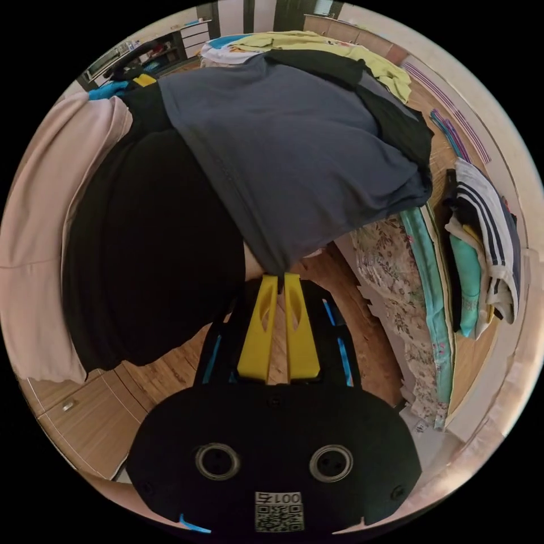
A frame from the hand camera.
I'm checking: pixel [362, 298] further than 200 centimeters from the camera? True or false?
False
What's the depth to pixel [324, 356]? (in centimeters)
6.3
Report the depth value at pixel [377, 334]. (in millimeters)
842
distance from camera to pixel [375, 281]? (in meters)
0.462
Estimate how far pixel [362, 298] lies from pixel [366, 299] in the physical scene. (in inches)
1.1
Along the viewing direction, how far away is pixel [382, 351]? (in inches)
33.4
